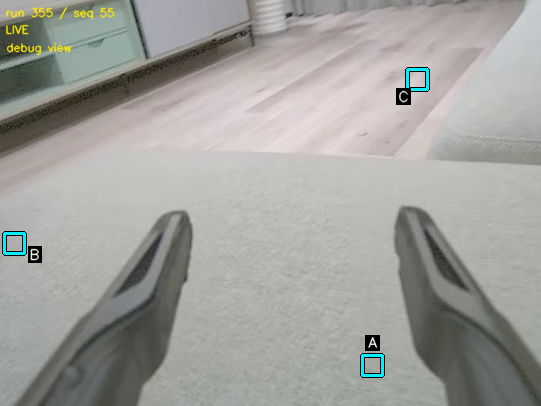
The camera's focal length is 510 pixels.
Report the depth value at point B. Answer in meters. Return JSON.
{"estimate_m": 0.45}

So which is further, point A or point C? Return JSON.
{"estimate": "point C"}

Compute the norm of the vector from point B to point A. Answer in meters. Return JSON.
{"estimate_m": 0.34}

